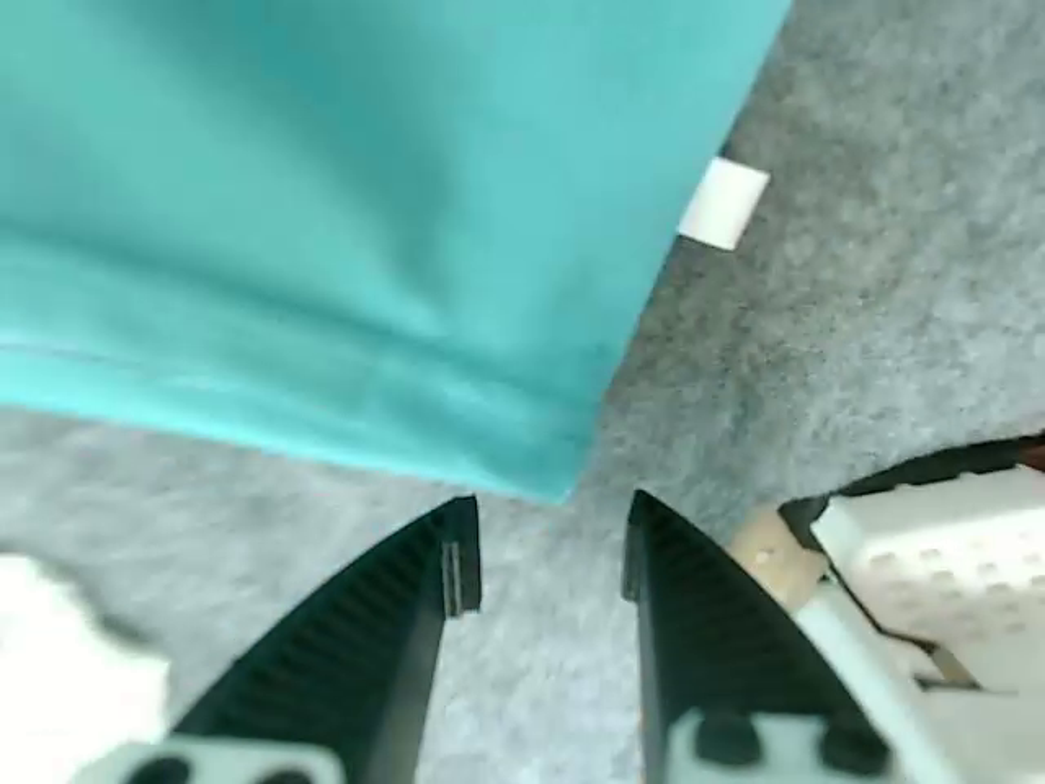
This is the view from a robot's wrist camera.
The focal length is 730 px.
Question: Jaw opening for the small white tag?
Options: 1.1 centimeters | 4.4 centimeters | 2.2 centimeters
Answer: 1.1 centimeters

Question: Report the depth value at the small white tag.
Options: 26.2 centimeters | 13.1 centimeters | 52.4 centimeters | 6.5 centimeters
Answer: 13.1 centimeters

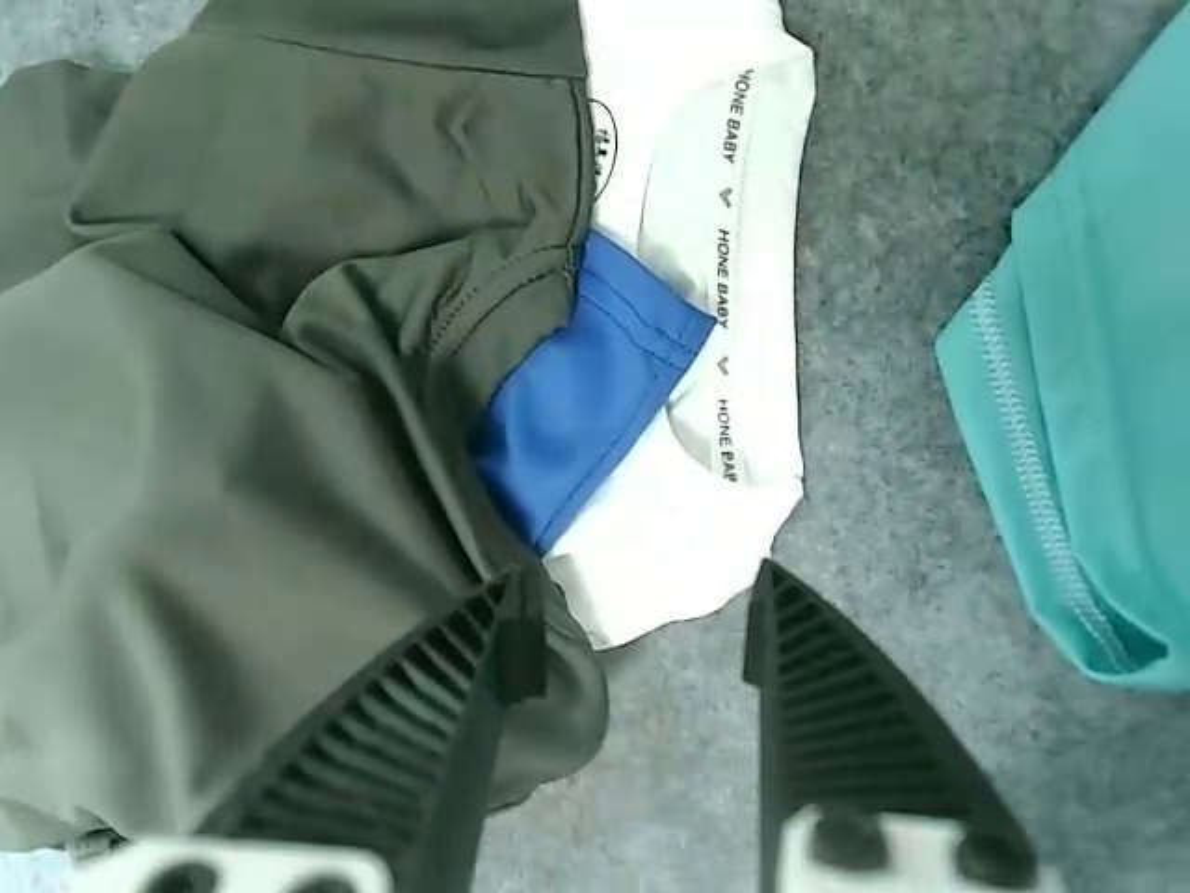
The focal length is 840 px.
Question: Jaw opening for the blue shirt at [586, 399]?
Options: 6.9 centimeters | 4.2 centimeters | 2.5 centimeters
Answer: 4.2 centimeters

Question: Report the depth value at the olive shirt at [225, 412].
Options: 30.1 centimeters | 21.1 centimeters | 61.7 centimeters | 43.1 centimeters
Answer: 21.1 centimeters

